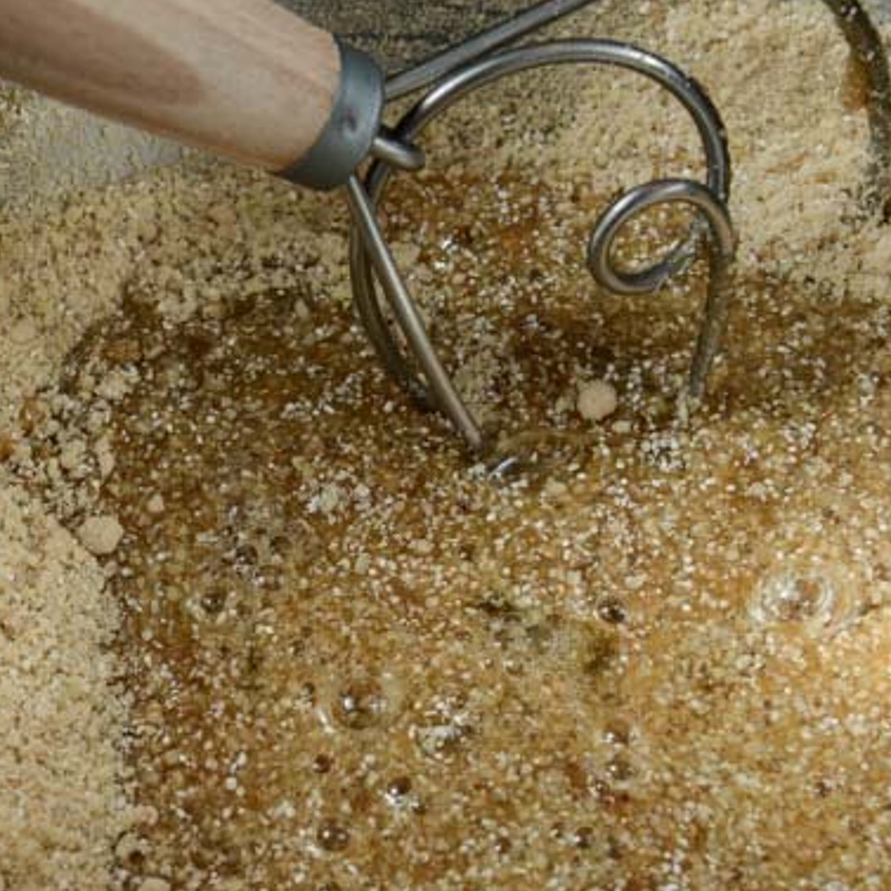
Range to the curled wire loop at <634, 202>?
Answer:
Roughly 10.5 inches.
